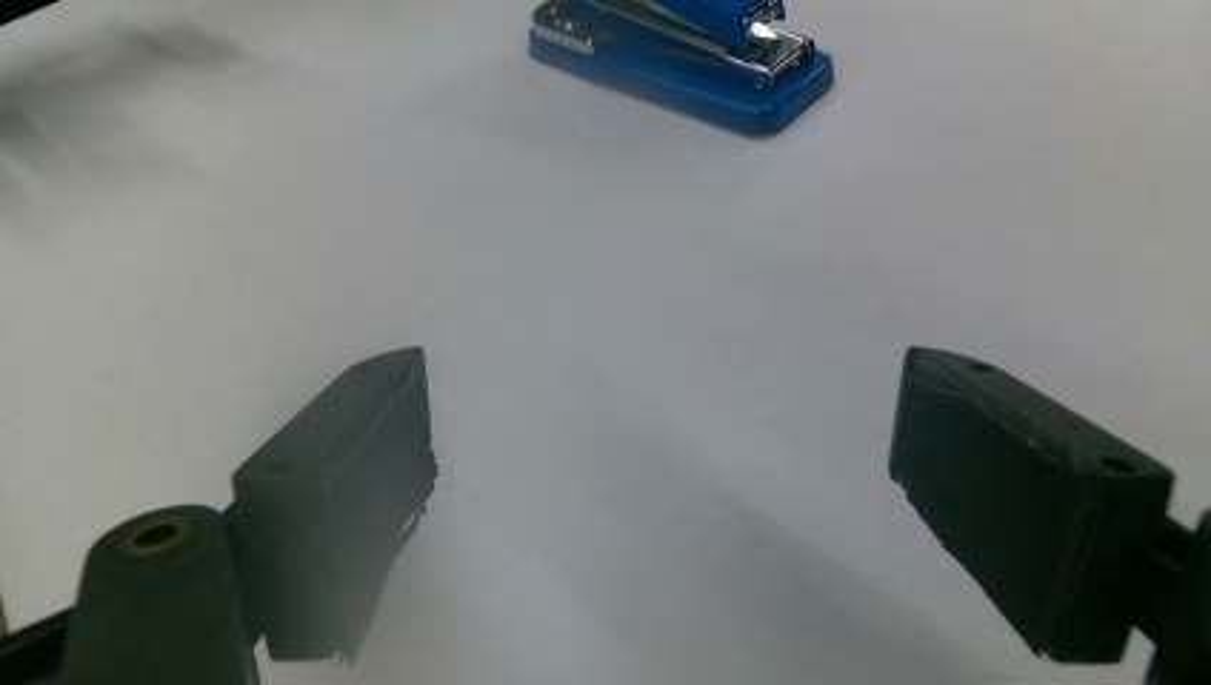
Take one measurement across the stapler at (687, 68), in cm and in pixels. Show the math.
True size ≈ 10.8 cm
Endpoints: (566, 68), (832, 68)
Size in pixels = 832 − 566 = 266 px
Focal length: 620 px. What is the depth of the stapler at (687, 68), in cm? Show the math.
Distance = focal length × true size / size in pixels = 620 × 10.8 / 266 = 25.2 cm
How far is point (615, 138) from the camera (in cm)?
23.5
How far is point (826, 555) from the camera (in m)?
0.13
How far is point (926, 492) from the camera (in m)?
0.09
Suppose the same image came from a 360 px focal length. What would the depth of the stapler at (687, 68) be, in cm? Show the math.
Distance = focal length × true size / size in pixels = 360 × 10.8 / 266 = 14.6 cm
